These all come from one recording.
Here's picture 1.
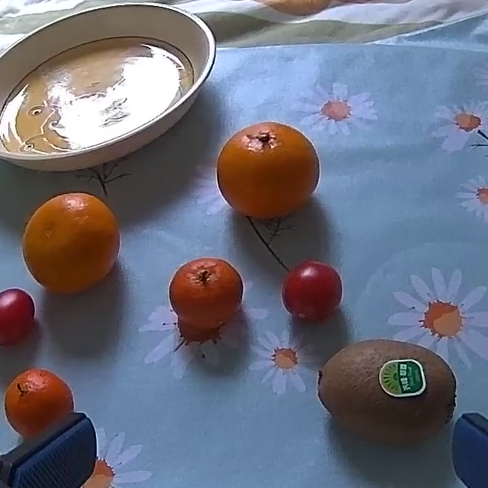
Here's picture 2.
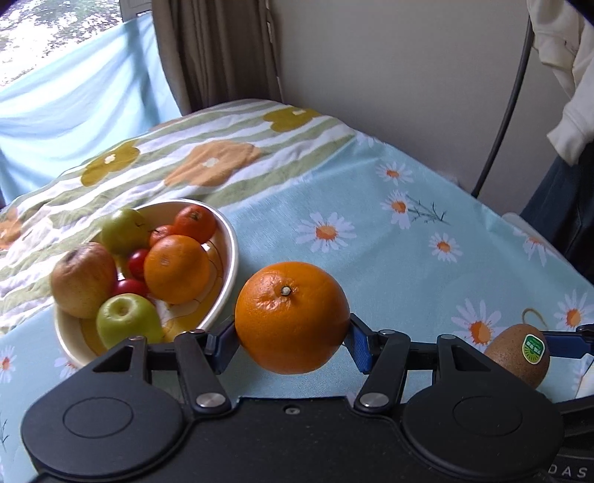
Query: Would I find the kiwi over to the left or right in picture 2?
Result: Right.
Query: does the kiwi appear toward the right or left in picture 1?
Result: Right.
